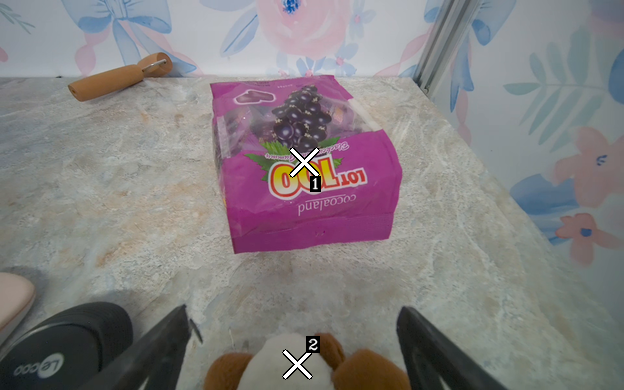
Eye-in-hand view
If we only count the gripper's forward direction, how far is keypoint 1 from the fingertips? 3.6 inches
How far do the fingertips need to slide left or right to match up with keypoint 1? right 0.1 inches
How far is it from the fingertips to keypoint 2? 1.4 inches
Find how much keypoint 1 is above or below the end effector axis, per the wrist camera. up 1.4 inches
